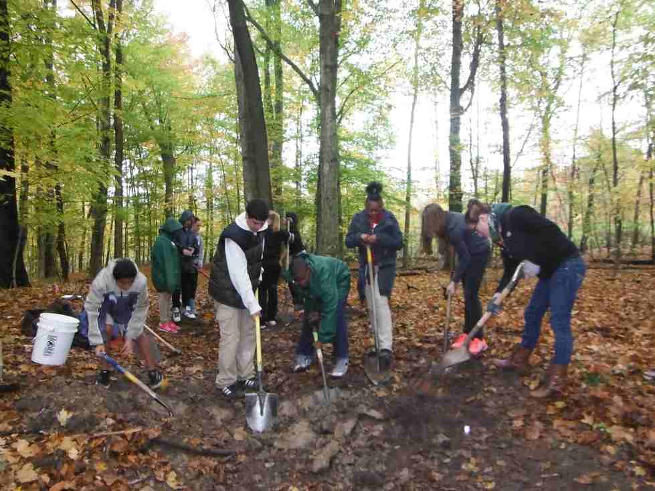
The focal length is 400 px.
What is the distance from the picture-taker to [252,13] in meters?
14.9

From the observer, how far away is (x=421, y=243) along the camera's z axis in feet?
15.0

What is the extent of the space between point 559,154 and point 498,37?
19.4 ft

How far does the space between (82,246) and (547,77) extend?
2627 centimetres

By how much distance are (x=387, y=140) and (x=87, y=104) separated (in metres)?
12.4

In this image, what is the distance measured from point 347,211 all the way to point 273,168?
3.79 meters

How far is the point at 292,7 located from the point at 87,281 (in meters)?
10.4

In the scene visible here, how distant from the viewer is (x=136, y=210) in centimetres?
1827

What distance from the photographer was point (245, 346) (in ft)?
14.9

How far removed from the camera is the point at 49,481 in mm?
2746

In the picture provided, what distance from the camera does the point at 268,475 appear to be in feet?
10.9

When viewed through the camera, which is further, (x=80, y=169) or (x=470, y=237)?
(x=80, y=169)

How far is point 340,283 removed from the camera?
15.3 ft

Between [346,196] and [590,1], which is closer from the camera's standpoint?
[590,1]

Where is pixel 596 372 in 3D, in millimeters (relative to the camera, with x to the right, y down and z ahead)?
(2815, 1334, 4207)

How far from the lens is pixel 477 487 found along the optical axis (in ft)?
9.77

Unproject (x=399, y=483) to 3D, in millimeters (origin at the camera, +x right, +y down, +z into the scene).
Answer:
(551, 1830, 3092)

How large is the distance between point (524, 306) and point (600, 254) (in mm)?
15351

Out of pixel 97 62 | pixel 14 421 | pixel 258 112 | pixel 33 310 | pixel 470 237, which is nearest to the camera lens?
pixel 14 421

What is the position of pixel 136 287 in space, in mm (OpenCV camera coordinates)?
(-1935, 431, 4078)

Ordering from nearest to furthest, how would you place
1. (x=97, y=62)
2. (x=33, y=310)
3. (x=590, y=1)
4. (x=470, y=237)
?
1. (x=470, y=237)
2. (x=33, y=310)
3. (x=97, y=62)
4. (x=590, y=1)

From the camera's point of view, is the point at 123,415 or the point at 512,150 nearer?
the point at 123,415

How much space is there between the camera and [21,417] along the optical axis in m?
3.46
